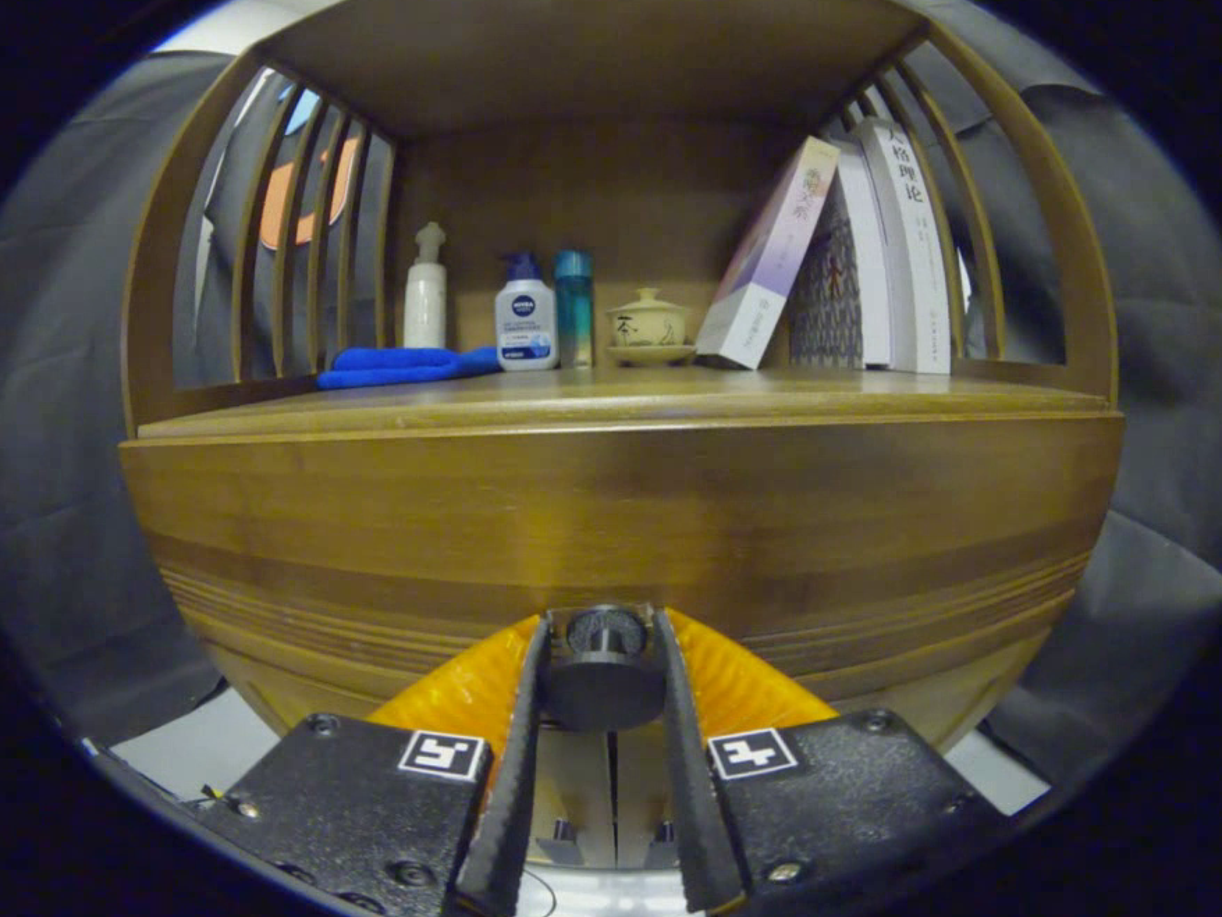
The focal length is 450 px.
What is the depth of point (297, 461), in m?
0.127
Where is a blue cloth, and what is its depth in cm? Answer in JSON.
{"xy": [369, 368], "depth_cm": 32.3}
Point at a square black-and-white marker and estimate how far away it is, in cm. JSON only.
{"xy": [746, 753], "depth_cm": 5.8}
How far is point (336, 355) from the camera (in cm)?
33.5
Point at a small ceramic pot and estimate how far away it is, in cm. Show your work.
Position in the image: (647, 322)
Edges: (609, 318), (686, 316)
Apparent size = sqrt((686 - 609)**2 + (318 - 316)**2) = 77 px
Physical size ~ 6.8 cm
Depth = focal length * physical size / apparent size = 450 * 6.8 / 77 = 39.7 cm
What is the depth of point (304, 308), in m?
0.309
